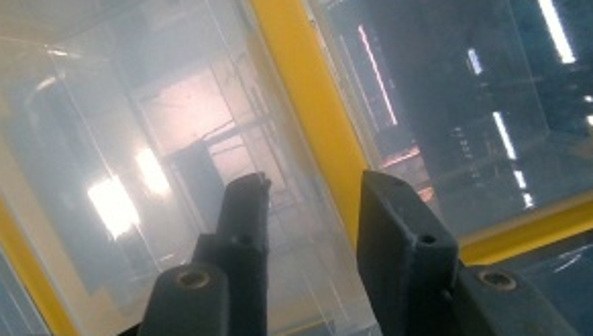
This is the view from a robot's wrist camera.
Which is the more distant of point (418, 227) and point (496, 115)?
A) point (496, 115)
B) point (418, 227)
A
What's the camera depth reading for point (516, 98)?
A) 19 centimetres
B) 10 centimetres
A
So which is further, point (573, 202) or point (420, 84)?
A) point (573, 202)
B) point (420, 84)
B
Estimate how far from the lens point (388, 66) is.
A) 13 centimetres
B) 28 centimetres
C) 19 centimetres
C
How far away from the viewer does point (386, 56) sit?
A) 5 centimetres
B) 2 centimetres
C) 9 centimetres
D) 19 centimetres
D
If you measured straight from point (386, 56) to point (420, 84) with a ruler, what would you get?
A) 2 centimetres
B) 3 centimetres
A
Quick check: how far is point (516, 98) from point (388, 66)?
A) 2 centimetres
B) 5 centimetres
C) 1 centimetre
B
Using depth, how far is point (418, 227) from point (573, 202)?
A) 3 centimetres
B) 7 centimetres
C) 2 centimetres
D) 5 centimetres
B
